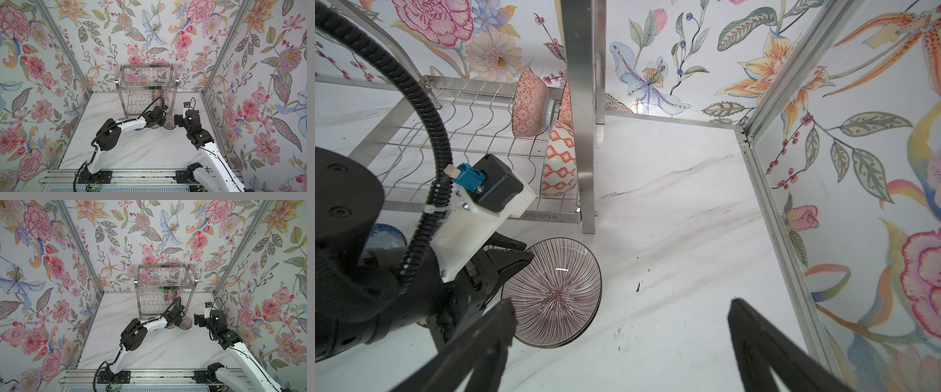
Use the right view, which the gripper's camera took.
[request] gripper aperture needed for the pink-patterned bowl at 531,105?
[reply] I'd estimate 4.9 centimetres.
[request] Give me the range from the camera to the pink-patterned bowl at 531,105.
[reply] Roughly 36.8 centimetres from the viewpoint.
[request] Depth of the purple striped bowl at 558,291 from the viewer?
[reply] 29.6 centimetres from the camera.
